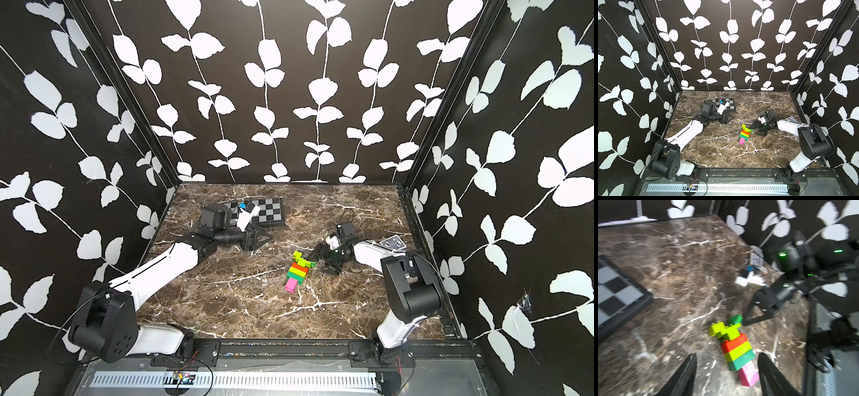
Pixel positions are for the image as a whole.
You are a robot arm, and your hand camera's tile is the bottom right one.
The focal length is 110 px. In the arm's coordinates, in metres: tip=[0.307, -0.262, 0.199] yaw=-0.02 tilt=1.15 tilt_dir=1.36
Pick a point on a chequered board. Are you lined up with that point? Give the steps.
Chequered board: pixel (602, 295)
Where the gripper would land if lowered vertically: (690, 372)
Gap right in the picture ≈ -0.189 m
Gap up in the picture ≈ 0.108 m
Picture right, in the arm's axes = (cos(yaw), sin(yaw)) = (cos(-0.02), sin(-0.02)) = (1.000, -0.020)
Picture up, in the arm's axes = (-sin(yaw), cos(yaw)) = (0.020, 1.000)
Move = gap right · picture right + gap up · picture up = -0.189 · (1.000, -0.020) + 0.108 · (0.020, 1.000) = (-0.187, 0.112) m
New position = tip + move = (0.307, -0.262) + (-0.187, 0.112) = (0.120, -0.150) m
Length of the move = √((-0.187)² + 0.112²) = 0.218 m
Lined up (within 0.02 m)? 0.218 ≥ 0.02, so no
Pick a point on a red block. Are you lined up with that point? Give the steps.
Red block: pixel (736, 345)
Where the gripper would land if lowered vertically: (690, 372)
Gap right in the picture ≈ 0.097 m
Gap up in the picture ≈ 0.051 m
Picture right, in the arm's axes = (cos(yaw), sin(yaw)) = (cos(-0.02), sin(-0.02)) = (1.000, -0.020)
Picture up, in the arm's axes = (-sin(yaw), cos(yaw)) = (0.020, 1.000)
Move = gap right · picture right + gap up · picture up = 0.097 · (1.000, -0.020) + 0.051 · (0.020, 1.000) = (0.098, 0.049) m
New position = tip + move = (0.307, -0.262) + (0.098, 0.049) = (0.405, -0.213) m
Length of the move = √(0.098² + 0.049²) = 0.110 m
Lined up (within 0.02 m)? 0.110 ≥ 0.02, so no
